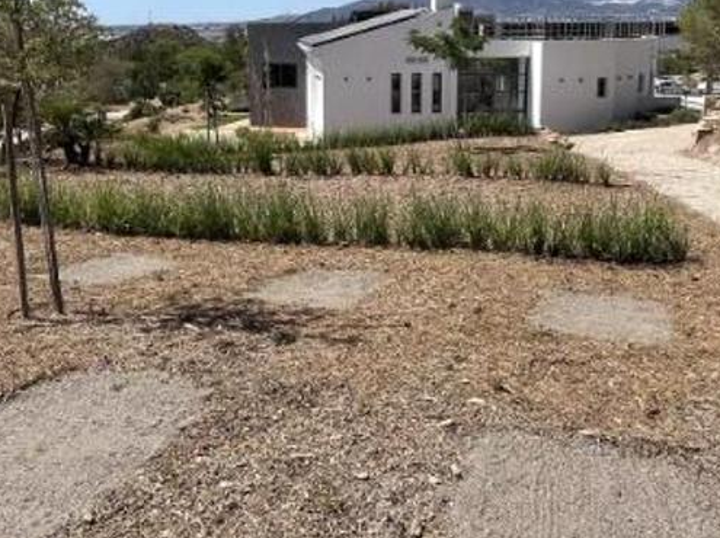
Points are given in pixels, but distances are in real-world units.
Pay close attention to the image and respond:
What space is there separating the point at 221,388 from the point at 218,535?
1.41 metres

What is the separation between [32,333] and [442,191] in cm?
671

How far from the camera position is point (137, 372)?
184 inches

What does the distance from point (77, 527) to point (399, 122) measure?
23.0 meters

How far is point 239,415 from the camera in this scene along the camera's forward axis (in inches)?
161

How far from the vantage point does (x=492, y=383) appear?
451 centimetres

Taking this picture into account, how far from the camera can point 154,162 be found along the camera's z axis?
13996mm

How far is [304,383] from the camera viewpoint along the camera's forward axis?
14.7 ft

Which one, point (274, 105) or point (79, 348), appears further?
point (274, 105)

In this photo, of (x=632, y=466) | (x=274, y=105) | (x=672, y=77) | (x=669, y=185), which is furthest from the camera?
(x=672, y=77)

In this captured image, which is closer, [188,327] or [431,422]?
[431,422]

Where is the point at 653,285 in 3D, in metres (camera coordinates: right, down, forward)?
(2.47, 0.09, 6.70)

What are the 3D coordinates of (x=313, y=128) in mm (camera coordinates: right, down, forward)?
(-1584, -4823, 25727)

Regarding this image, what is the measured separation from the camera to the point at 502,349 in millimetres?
5041

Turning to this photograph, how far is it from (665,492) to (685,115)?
87.2ft

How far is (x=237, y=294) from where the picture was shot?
6.31 metres

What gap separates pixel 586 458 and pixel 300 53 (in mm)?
27389

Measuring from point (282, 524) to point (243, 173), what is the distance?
35.8 ft

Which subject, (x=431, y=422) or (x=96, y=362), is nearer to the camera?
(x=431, y=422)

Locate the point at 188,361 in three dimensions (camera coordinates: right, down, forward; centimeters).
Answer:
(-104, 52, 483)

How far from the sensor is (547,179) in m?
12.4

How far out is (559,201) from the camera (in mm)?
10206

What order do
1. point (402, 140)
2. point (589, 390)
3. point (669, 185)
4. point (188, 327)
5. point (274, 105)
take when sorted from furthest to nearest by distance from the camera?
1. point (274, 105)
2. point (402, 140)
3. point (669, 185)
4. point (188, 327)
5. point (589, 390)
